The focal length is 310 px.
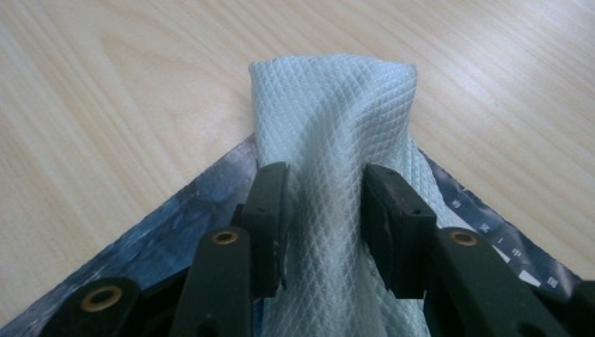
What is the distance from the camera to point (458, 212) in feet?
0.385

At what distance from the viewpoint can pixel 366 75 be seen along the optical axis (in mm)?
103

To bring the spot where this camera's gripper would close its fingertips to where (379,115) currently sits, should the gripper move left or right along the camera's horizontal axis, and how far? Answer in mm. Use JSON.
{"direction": "right", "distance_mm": 18}

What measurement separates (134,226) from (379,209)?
0.294 feet

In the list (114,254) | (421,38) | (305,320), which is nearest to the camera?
(305,320)

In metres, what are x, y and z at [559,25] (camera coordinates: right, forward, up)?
(0.158, 0.182, 0.086)

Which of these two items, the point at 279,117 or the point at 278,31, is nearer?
the point at 279,117

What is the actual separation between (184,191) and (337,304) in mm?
67

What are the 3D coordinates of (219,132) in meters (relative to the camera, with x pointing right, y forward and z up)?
(-0.033, 0.132, 0.016)

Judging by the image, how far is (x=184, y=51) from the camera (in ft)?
0.479

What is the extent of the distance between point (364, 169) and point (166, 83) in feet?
0.324

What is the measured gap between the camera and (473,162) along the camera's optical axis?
5.49 inches

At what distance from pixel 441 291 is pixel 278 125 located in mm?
67

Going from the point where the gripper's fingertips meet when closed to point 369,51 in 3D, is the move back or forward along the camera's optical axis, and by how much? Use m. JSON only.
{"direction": "forward", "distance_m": 0.046}

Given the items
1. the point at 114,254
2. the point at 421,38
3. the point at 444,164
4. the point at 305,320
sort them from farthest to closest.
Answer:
the point at 421,38 → the point at 444,164 → the point at 114,254 → the point at 305,320

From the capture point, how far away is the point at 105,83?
0.443ft

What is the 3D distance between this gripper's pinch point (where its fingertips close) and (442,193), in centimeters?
4.7

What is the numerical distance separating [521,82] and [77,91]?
8.60 inches

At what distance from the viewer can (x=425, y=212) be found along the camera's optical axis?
0.071 meters

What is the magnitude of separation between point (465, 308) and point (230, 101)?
11.8 centimetres

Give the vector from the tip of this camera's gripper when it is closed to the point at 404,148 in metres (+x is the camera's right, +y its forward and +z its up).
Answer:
(0.033, 0.005, 0.016)

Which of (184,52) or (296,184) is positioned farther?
(184,52)

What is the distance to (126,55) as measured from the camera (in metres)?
0.142

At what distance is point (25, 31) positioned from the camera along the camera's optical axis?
14.1cm

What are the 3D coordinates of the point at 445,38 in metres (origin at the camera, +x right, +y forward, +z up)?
(0.083, 0.168, 0.073)

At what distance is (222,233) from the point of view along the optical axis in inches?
2.68

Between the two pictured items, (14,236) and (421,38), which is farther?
(421,38)
